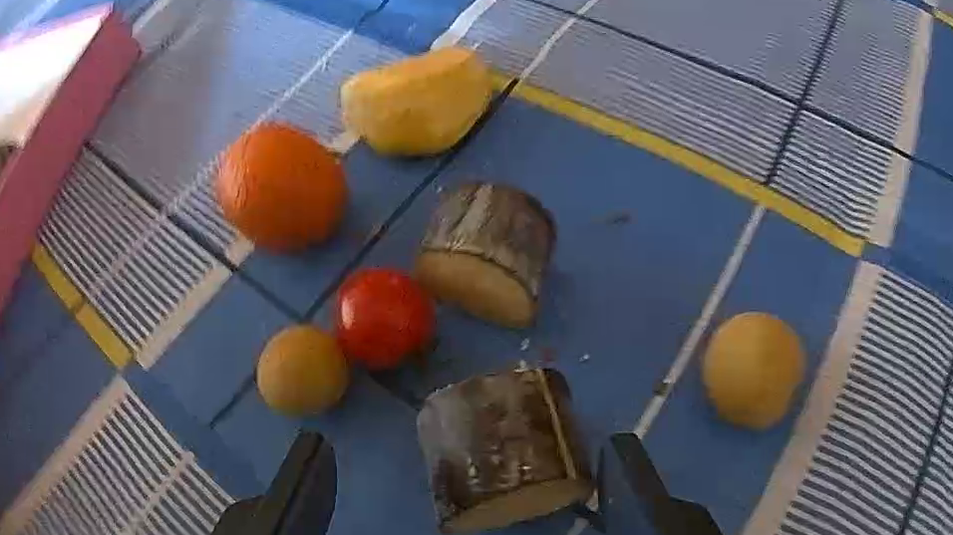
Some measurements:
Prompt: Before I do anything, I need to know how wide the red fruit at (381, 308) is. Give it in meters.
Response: 0.025 meters

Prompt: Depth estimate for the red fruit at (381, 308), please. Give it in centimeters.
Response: 15.2 centimeters

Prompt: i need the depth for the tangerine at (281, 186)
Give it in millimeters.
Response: 165 millimeters

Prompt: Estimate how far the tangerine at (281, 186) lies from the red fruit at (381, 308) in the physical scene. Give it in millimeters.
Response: 47 millimeters

